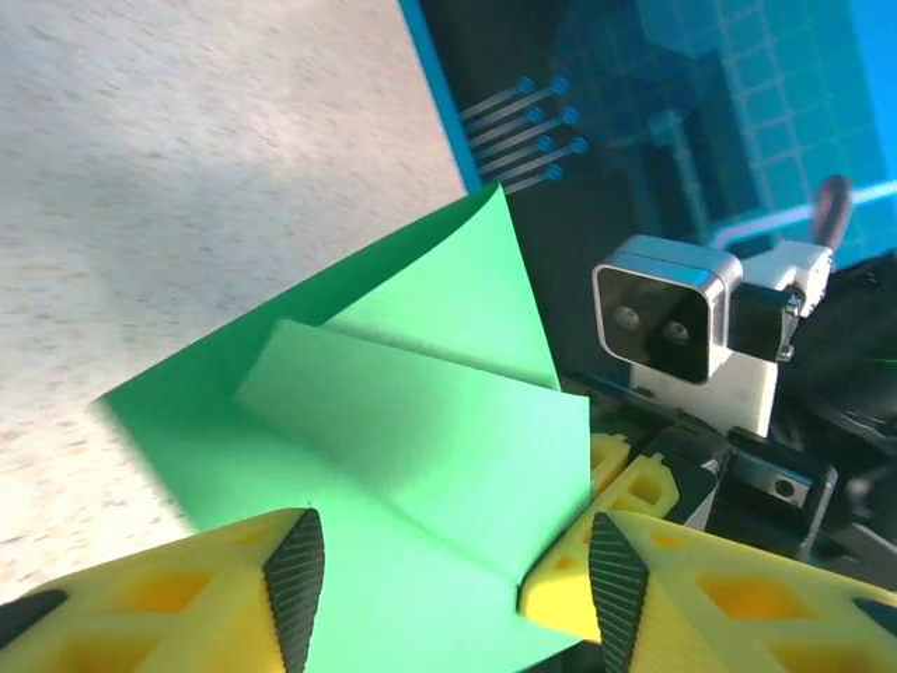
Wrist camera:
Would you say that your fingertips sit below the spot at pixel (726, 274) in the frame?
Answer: yes
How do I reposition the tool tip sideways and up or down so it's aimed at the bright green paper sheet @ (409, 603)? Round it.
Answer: 0 inches left and 2 inches down
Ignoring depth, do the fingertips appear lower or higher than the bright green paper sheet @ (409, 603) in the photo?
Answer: higher
